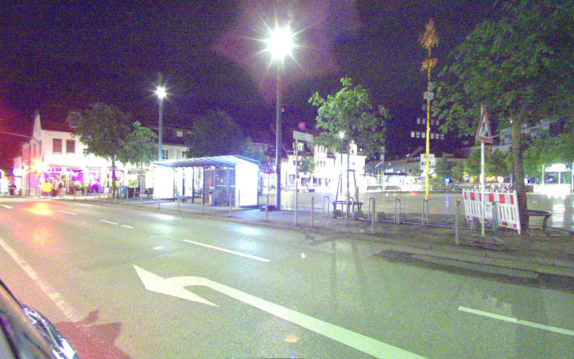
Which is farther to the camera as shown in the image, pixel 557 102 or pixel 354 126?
pixel 354 126

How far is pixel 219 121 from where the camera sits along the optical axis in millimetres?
34721

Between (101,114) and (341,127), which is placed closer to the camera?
(341,127)

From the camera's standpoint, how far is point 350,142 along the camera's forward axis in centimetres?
1203

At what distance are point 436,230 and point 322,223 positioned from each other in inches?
132

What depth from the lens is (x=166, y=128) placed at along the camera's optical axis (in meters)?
40.4

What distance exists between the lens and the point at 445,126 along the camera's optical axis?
9142 millimetres

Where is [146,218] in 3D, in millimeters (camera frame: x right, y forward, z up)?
(-5518, 12100, -1581)

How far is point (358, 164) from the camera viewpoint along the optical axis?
64.8 meters

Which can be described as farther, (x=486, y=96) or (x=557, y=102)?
(x=486, y=96)

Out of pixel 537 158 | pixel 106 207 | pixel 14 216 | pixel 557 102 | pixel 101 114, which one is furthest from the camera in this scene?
pixel 537 158

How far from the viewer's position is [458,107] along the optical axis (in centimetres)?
834

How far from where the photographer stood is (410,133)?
22702 millimetres

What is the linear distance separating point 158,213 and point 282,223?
7452mm

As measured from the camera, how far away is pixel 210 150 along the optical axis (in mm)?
32290

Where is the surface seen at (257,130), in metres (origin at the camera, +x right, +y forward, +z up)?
(-4.63, 54.51, 8.45)

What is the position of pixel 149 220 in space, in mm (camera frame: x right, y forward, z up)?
(-5080, 11406, -1573)

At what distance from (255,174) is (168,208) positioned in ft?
17.5

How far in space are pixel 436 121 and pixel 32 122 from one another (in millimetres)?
45741

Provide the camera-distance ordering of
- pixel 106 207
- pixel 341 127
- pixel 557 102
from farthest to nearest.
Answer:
pixel 106 207 > pixel 341 127 > pixel 557 102

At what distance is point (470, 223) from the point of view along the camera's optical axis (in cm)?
938

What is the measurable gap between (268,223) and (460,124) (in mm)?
6623

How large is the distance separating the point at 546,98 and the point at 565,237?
397 centimetres
